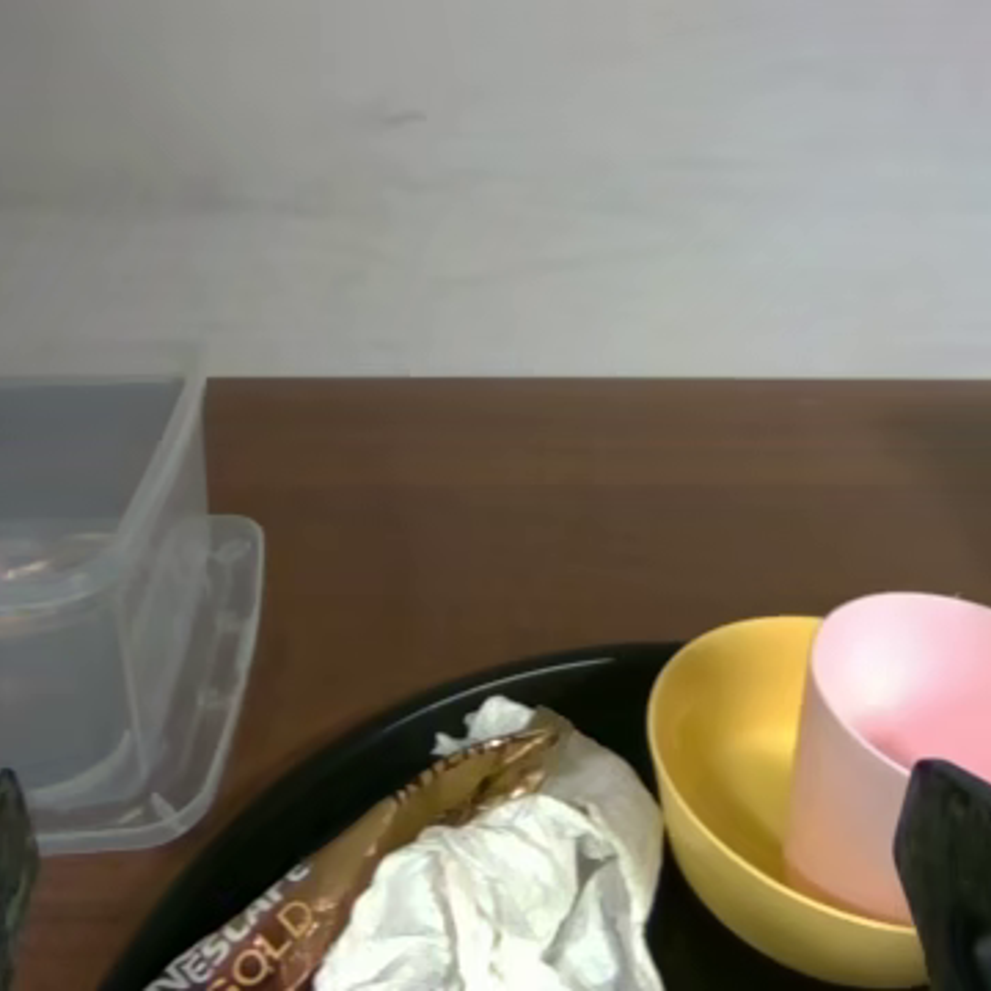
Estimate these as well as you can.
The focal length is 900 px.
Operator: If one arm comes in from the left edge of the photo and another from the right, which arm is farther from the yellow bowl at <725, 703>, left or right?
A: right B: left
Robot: B
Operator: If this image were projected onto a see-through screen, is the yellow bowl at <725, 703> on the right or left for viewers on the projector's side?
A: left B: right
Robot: B
